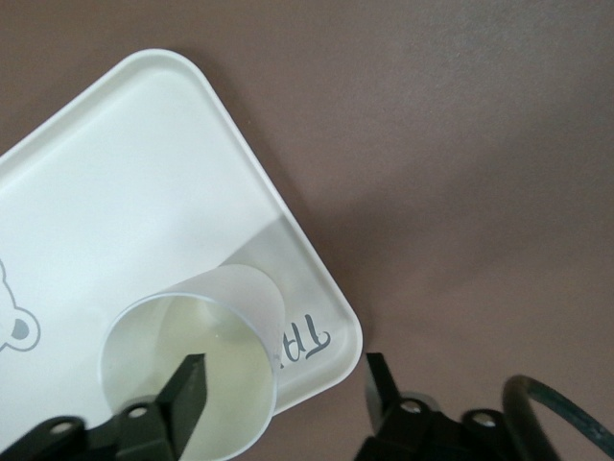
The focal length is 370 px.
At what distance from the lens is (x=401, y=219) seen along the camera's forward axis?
0.21 metres

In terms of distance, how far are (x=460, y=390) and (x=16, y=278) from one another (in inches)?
11.47

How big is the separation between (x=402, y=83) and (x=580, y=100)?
9.4cm

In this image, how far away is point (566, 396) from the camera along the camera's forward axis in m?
0.22

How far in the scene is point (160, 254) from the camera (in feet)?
0.75

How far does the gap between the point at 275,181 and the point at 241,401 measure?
12.0 cm

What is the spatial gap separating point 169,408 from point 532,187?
8.10 inches

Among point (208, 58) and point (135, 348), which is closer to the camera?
point (135, 348)

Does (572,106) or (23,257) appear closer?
(572,106)

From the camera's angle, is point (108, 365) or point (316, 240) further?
point (316, 240)

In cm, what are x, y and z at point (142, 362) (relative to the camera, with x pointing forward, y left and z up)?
(17.3, 7.8, -6.1)

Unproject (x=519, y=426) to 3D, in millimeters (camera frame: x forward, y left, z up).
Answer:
(96, -55, -51)

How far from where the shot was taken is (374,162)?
211 mm

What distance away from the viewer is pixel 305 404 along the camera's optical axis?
0.24m

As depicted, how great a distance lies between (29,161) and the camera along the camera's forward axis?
8.78 inches

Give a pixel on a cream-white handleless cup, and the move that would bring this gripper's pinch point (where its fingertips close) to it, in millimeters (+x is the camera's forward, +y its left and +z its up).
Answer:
(235, 370), offset (50, 32, -20)

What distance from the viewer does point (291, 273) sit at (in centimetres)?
22.2

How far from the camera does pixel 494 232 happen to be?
21.0 cm
